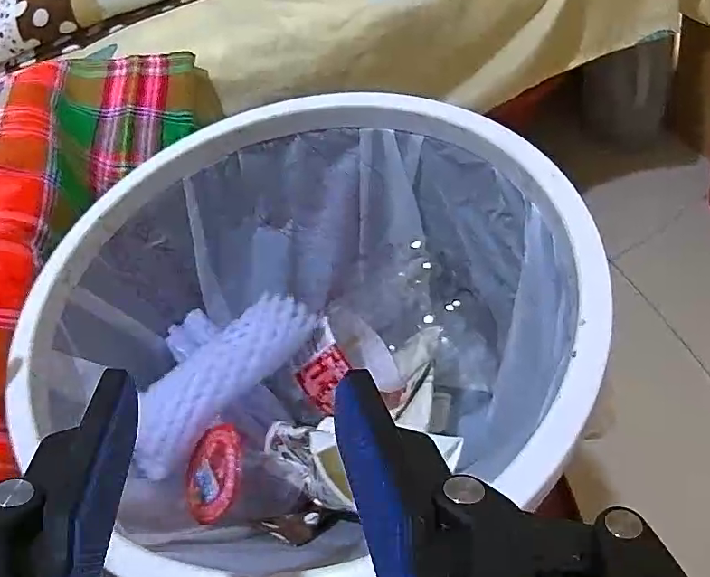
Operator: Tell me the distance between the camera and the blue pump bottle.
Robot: No blue pump bottle in view, so I can't say.
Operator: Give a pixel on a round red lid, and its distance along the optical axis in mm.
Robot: <211, 477>, 228 millimeters
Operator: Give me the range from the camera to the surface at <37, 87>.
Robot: About 411 millimeters.
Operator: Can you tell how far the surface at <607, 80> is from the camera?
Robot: About 824 millimeters.
